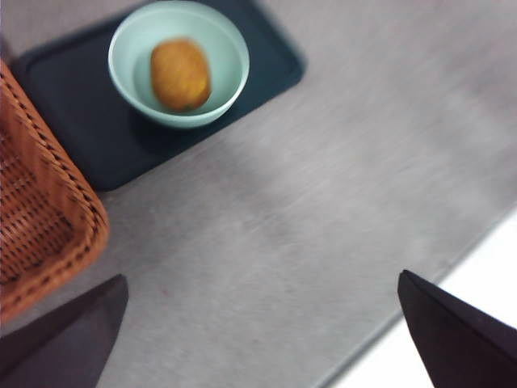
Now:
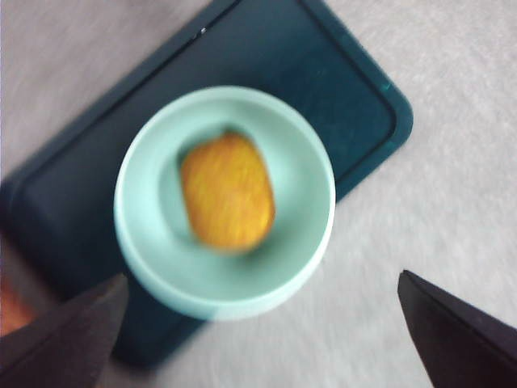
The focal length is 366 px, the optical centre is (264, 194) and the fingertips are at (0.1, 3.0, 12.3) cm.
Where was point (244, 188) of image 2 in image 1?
[191, 62]
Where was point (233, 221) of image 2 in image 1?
[182, 79]
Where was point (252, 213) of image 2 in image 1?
[195, 77]
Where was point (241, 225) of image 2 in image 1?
[187, 82]
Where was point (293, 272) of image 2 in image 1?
[211, 109]
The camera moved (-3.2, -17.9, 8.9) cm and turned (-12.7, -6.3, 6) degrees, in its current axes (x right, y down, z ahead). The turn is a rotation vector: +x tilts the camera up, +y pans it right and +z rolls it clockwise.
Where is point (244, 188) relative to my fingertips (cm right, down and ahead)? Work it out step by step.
In image 1: (191, 62)
Lens distortion: small
With the camera's turn undone = (191, 62) rotated by (12.7, 6.3, -6) degrees = (207, -28)
Disparity in y = -28 - 188 = -216 px
Pixels from centre = -28 - 194 = -222 px
Depth = (focal length * move down - pixels from centre * move ahead) / disparity = (366 * (-17.9) - (-222) * 8.9) / (-216) = (-6551.4 - (-1975.8)) / (-216) = -4575.6 / (-216) = 21.2 cm
Right of the camera = (x - centre x) * depth / focal length = (244 - 264) * 21.2 / 366 = -1.2 cm
Down from the camera = (y - centre y) * depth / focal length = (188 - 194) * 21.2 / 366 = -0.3 cm
From the fingertips = (right, down, depth) - fingertips = (-1.2, -0.3, 21.2) - (0.1, 3.0, 12.3) = (-1.3, -3.3, 8.9) cm
Is that point where the fingertips would close? no
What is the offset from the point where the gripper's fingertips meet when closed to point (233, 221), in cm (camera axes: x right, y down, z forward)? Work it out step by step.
In image 1: (182, 79)
Lens distortion: small
With the camera's turn undone = (182, 79) rotated by (12.7, 6.3, -6) degrees = (201, -6)
Disparity in y = -6 - 221 = -227 px
Pixels from centre = -6 - 194 = -200 px
Depth = (focal length * move down - pixels from centre * move ahead) / disparity = (366 * (-17.9) - (-200) * 8.9) / (-227) = (-6551.4 - (-1780)) / (-227) = -4771.4 / (-227) = 21.0 cm
Right of the camera = (x - centre x) * depth / focal length = (233 - 264) * 21.0 / 366 = -1.8 cm
Down from the camera = (y - centre y) * depth / focal length = (221 - 194) * 21.0 / 366 = 1.5 cm
From the fingertips = (right, down, depth) - fingertips = (-1.8, 1.5, 21.0) - (0.1, 3.0, 12.3) = (-1.9, -1.5, 8.7) cm
Is that point where the fingertips would close? no
